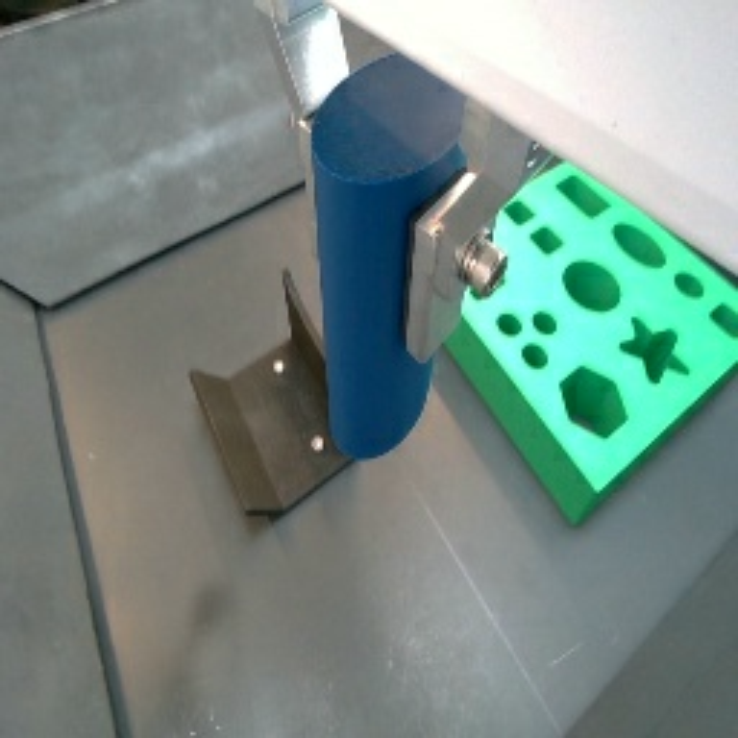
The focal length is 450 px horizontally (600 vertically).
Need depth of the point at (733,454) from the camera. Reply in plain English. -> Its depth is about 38.9 centimeters.
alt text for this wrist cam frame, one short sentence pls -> A robot gripper holds a cylinder upright above a work surface, near a block with shaped holes and a small bracket.
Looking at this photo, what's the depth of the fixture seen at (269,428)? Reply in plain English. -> Roughly 40.2 centimeters from the viewpoint.
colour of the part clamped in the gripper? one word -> Blue
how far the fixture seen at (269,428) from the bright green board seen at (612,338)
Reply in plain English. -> They're about 30.5 centimeters apart.
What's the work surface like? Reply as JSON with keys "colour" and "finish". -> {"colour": "grey", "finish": "smooth with a few scratches"}
